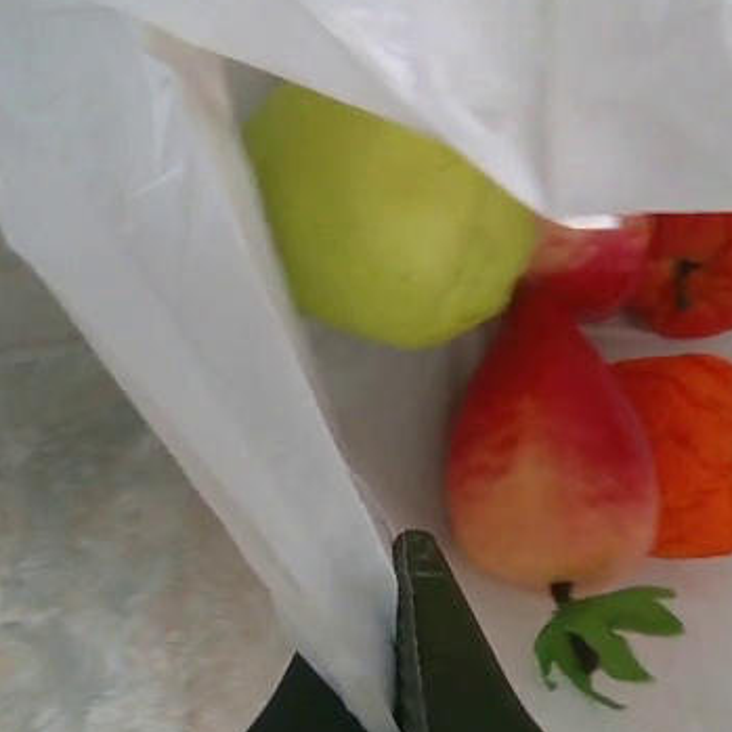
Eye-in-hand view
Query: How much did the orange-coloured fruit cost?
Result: I can't tell its price from the photo.
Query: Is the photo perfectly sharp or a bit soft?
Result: The photo is a bit soft and slightly blurry.
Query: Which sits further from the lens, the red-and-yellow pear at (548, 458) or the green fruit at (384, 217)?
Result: That's the red-and-yellow pear.
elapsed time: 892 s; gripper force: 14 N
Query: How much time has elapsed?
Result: The elapsed time is 892 s.
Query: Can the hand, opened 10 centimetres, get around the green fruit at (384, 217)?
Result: yes
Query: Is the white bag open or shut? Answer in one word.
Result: Open
